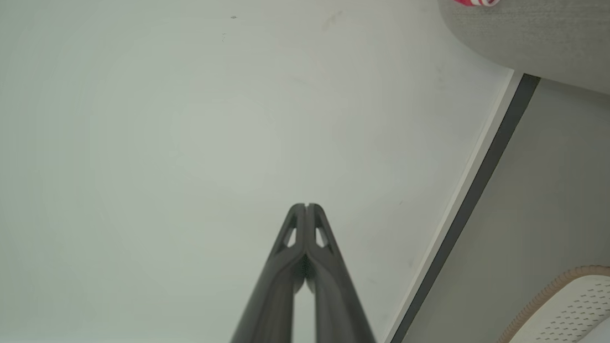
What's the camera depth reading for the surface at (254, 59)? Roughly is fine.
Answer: The surface at (254, 59) lies at roughly 50 cm from the camera.
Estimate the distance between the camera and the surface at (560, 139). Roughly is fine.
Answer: From the look of it, the surface at (560, 139) is 48 cm from the camera.
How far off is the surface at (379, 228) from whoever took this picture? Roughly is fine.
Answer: The surface at (379, 228) lies at roughly 66 cm from the camera.
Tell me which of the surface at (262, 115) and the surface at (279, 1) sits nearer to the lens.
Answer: In the comparison between the surface at (262, 115) and the surface at (279, 1), the closer to the camera is the surface at (279, 1).
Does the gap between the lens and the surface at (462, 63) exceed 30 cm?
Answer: Yes
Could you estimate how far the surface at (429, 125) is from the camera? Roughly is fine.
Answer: The depth at the surface at (429, 125) is 56 cm.
